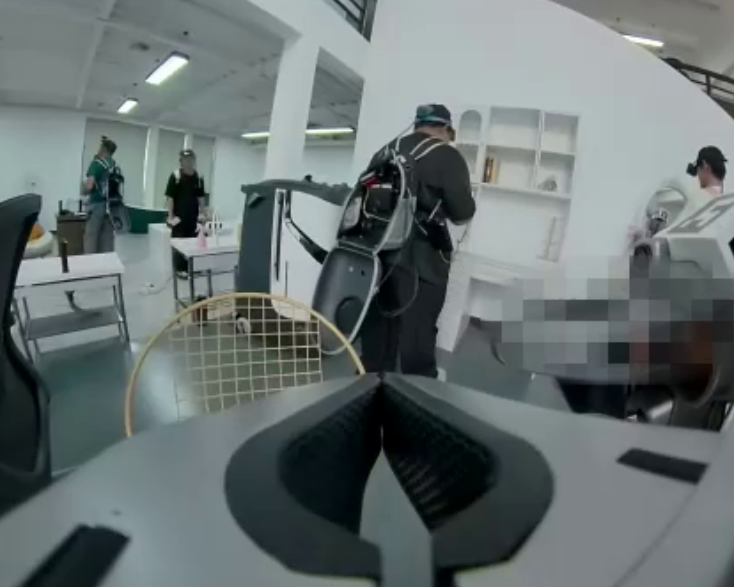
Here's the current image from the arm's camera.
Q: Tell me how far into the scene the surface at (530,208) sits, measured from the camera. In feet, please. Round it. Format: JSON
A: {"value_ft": 6}
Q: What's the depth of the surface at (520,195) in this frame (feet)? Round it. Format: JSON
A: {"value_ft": 6}
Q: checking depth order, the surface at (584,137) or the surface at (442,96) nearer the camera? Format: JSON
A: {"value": "surface at (584,137)"}
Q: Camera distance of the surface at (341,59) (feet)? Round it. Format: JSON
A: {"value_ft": 7}
